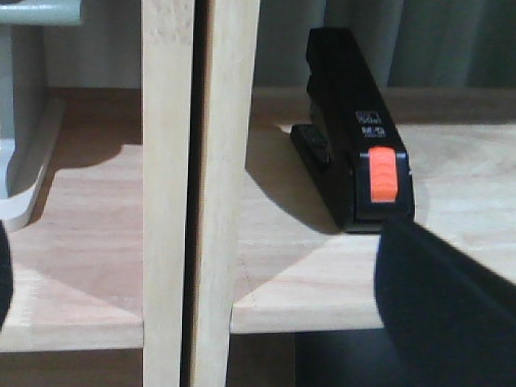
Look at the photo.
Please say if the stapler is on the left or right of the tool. right
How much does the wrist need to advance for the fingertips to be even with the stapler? 18.7 cm
